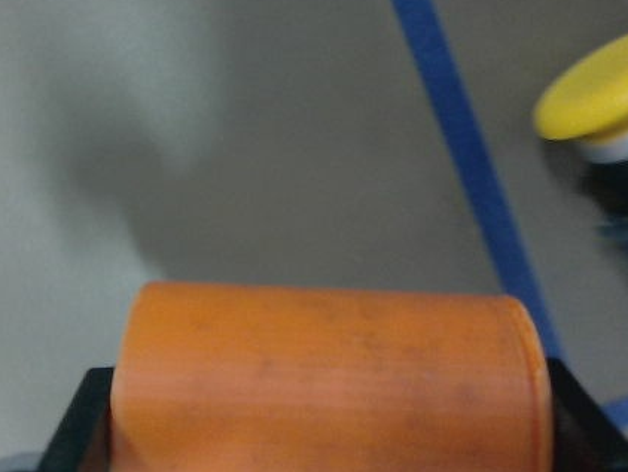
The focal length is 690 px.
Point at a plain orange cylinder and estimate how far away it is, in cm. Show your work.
Position in the image: (326, 387)
Opposite edges: (112, 386), (549, 386)
Span in the image = 549 − 112 = 437 px
Physical span ≈ 8.2 cm
Depth = focal length × physical span / span in the image = 690 × 8.2 / 437 = 12.9 cm
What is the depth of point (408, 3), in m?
0.186
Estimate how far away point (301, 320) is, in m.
0.140
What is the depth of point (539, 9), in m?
0.186
